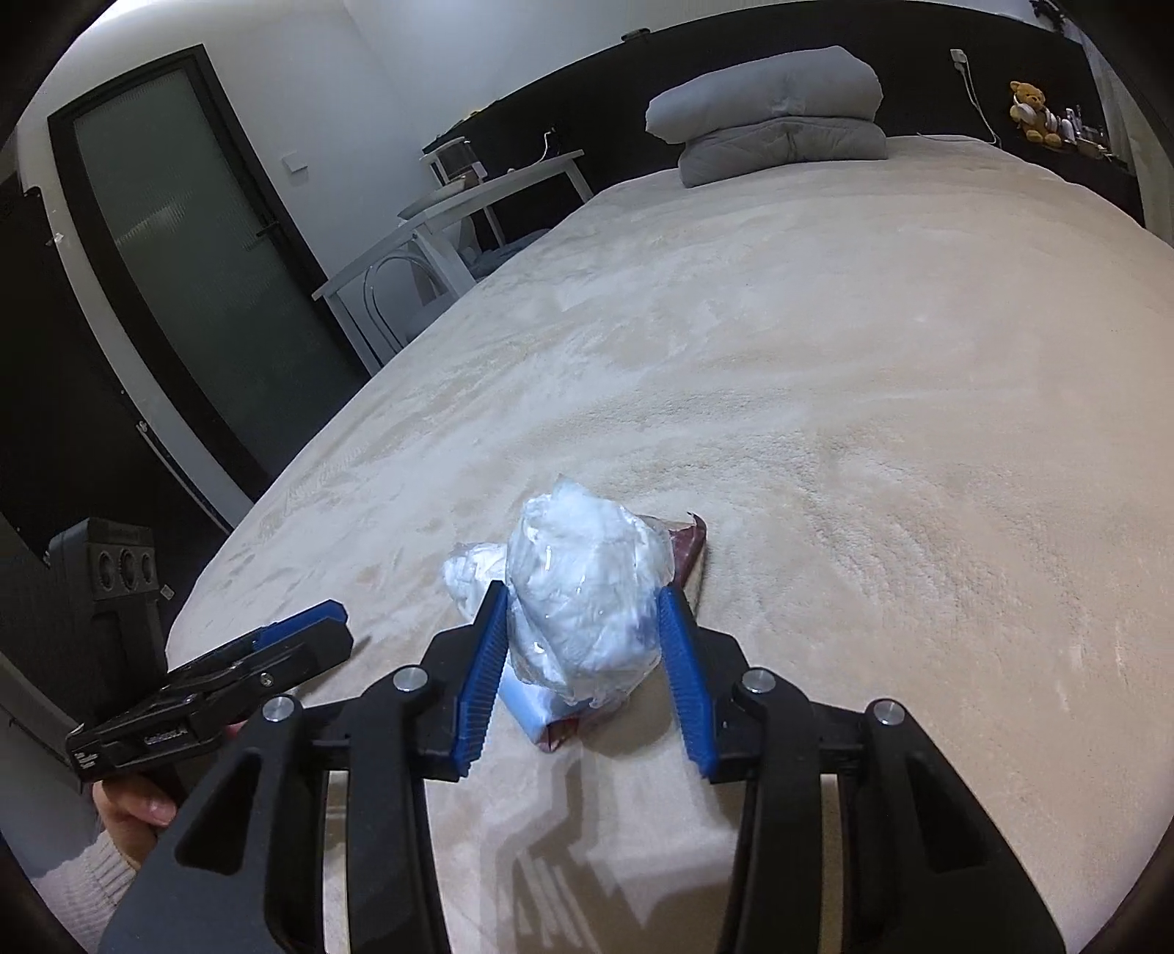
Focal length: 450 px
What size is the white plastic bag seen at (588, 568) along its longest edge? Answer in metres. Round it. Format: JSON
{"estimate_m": 0.05}
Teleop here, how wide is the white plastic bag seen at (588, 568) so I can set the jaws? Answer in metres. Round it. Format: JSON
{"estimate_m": 0.04}
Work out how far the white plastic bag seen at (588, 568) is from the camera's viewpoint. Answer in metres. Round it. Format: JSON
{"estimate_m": 0.11}
